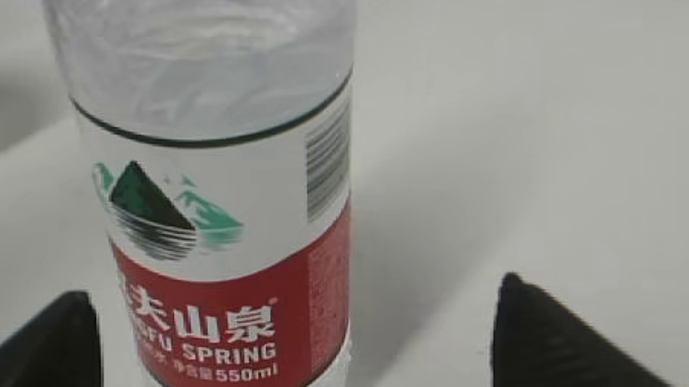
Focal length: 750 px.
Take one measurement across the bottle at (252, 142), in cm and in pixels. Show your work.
Actual span ≈ 5.7 cm
Endpoints: (88, 155), (348, 136)
Apparent span = √((348 − 88)² + (155 − 136)²) = 261 px
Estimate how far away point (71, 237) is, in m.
0.304
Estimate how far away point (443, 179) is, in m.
0.326
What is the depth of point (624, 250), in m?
0.290
